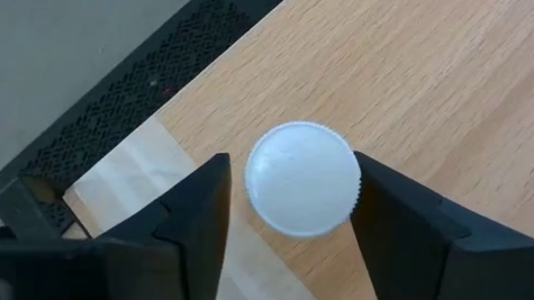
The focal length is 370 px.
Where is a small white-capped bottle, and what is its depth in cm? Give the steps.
Location: (302, 179)
Edge pixels: (244, 179), (360, 179)
Size in the image = 360 − 244 = 116 px
Physical size ≈ 2.6 cm
Depth = focal length × physical size / size in the image = 370 × 2.6 / 116 = 8.3 cm
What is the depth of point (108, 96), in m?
0.631
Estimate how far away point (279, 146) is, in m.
0.082
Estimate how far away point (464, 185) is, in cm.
13.3
